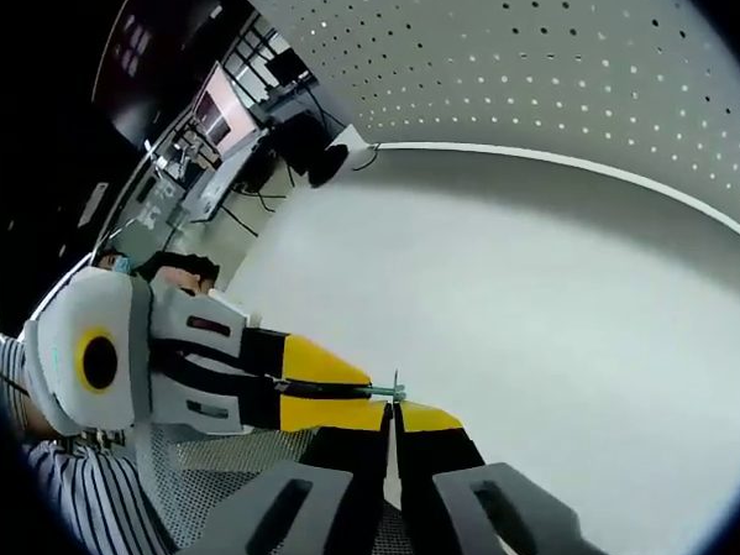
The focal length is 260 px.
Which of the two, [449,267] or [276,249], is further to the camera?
[276,249]

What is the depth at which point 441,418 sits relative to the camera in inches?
3.41

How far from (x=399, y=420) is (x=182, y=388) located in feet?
0.367

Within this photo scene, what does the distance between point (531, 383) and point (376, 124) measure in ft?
1.265

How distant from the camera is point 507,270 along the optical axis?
0.199 metres

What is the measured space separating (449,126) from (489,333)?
25.1 cm

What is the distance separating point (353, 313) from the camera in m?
0.266

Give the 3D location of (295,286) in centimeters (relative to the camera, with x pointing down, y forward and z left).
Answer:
(1.2, 34.4, 10.0)

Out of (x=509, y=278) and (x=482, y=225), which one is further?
(x=482, y=225)

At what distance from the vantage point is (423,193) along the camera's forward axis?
298mm

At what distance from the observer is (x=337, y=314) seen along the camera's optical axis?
0.278m

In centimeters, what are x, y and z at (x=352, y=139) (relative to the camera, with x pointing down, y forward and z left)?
(-28.8, 49.0, 4.0)

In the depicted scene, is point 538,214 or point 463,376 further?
point 538,214

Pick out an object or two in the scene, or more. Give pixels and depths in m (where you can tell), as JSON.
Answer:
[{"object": "striped sleeve", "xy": [72, 493]}, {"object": "tabletop", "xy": [509, 297], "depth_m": 0.187}, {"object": "mesh chair", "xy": [213, 464]}, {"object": "pegboard", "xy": [533, 61]}]

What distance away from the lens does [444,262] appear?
0.237 m

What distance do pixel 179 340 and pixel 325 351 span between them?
0.259 ft

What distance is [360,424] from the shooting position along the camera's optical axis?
8.0 centimetres

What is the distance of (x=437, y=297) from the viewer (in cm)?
22.4
